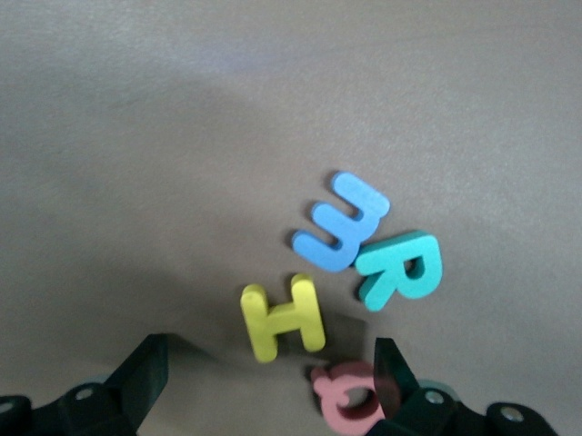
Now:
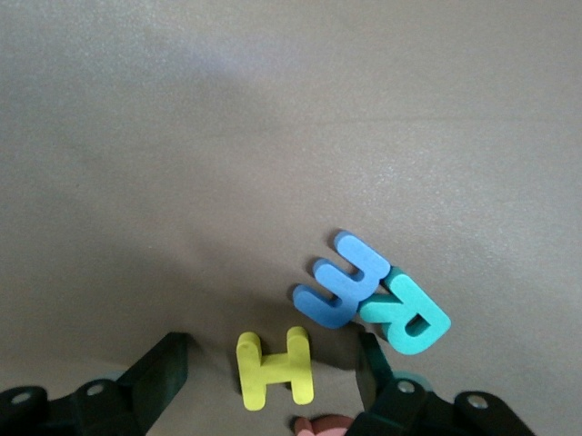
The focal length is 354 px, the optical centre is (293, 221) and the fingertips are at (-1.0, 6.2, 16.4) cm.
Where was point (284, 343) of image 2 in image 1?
[289, 290]
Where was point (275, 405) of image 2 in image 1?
[289, 356]
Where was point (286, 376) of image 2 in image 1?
[294, 323]
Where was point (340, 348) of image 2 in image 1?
[346, 290]
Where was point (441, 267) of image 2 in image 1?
[441, 196]
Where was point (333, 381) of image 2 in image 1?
[343, 324]
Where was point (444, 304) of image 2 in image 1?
[447, 235]
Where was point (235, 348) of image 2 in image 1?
[240, 301]
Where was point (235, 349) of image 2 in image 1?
[239, 303]
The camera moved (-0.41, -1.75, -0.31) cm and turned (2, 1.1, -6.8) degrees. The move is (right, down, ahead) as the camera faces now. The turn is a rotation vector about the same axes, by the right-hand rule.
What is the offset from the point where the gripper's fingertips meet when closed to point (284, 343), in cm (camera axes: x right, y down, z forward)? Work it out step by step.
Same point in image 1: (289, 290)
Lens distortion: small
With the camera's turn undone = (289, 290) rotated by (-2, -1.1, 6.8) degrees = (273, 302)
Disparity in y = 302 - 343 = -41 px
Pixels from centre = 302 - 221 = 81 px
Depth = (focal length · move down - pixels from centre · move ahead) / disparity = (354 · (-1.75) - 81 · (-0.31)) / (-41) = (-619.5 - (-25.11)) / (-41) = -594.39 / (-41) = 14.5 cm
Right of the camera = (x - centre x) · depth / focal length = (284 - 293) · 14.5 / 354 = -0.4 cm
Down from the camera = (y - centre y) · depth / focal length = (343 - 221) · 14.5 / 354 = 5.0 cm
Offset = (right, down, depth) - fingertips = (-0.4, 5.0, 14.5) - (-1.0, 6.2, 16.4) = (0.6, -1.2, -1.9) cm
Between the fingers? maybe
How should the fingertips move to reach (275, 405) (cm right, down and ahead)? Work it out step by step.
Same point in image 1: (289, 356)
Lens distortion: small
With the camera's turn undone = (289, 356) rotated by (-2, -1.1, 6.8) degrees = (265, 369)
Disparity in y = 369 - 405 = -36 px
Pixels from centre = 369 - 221 = 148 px
Depth = (focal length · move down - pixels from centre · move ahead) / disparity = (354 · (-1.75) - 148 · (-0.31)) / (-36) = (-619.5 - (-45.88)) / (-36) = -573.62 / (-36) = 15.9 cm
Right of the camera = (x - centre x) · depth / focal length = (275 - 293) · 15.9 / 354 = -0.8 cm
Down from the camera = (y - centre y) · depth / focal length = (405 - 221) · 15.9 / 354 = 8.3 cm
Offset = (right, down, depth) - fingertips = (-0.8, 8.3, 15.9) - (-1.0, 6.2, 16.4) = (0.2, 2.1, -0.5) cm
Between the fingers? no
